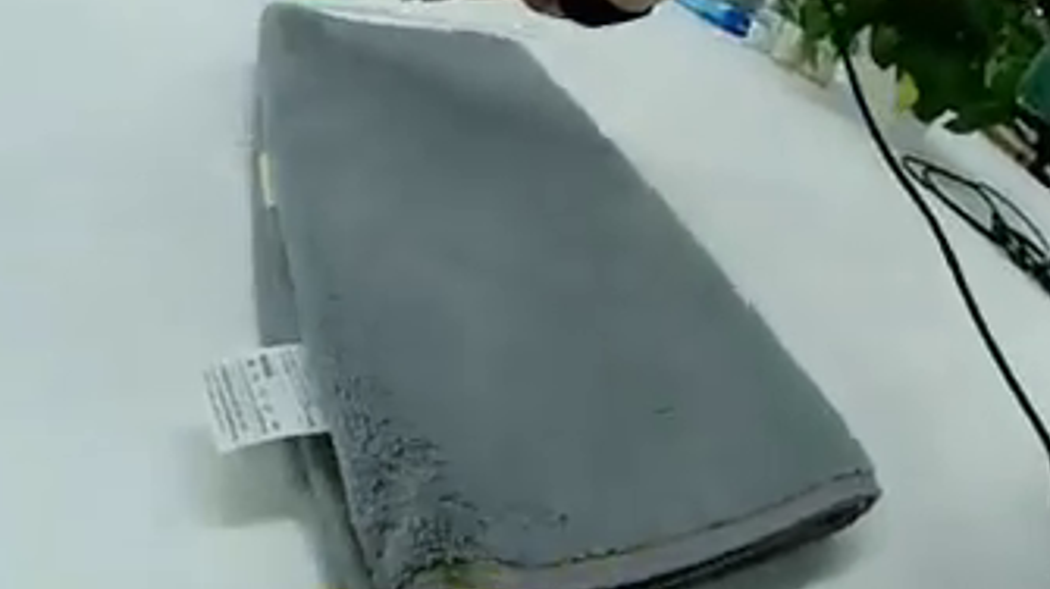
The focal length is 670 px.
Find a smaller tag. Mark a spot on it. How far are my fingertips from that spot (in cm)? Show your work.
Where the fingertips would meet: at (416, 555), depth ≈ 12.4 cm
Smaller tag: at (255, 396), depth ≈ 15.8 cm
Forward = object depth - fingertip depth = 15.8 - 12.4 = 3.4 cm
Right of the fingertips ≈ -4.0 cm
Down from the fingertips ≈ -2.7 cm
Total distance = sqrt(forward^2 + right^2 + down^2) = sqrt(3.4^2 + (-4.0)^2 + (-2.7)^2) = 5.9 cm
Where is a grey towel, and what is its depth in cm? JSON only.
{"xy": [568, 421], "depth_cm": 15.6}
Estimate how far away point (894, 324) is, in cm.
31.2
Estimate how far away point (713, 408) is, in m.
0.17
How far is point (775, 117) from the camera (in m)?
0.57
